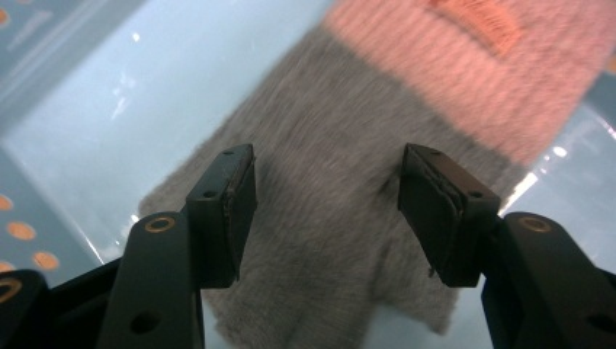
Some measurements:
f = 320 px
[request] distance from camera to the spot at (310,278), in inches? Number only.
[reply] 5
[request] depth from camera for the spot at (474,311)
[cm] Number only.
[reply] 13
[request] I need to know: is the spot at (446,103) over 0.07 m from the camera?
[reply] Yes.
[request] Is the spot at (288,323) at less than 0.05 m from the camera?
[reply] No.
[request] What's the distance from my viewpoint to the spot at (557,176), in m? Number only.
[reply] 0.13
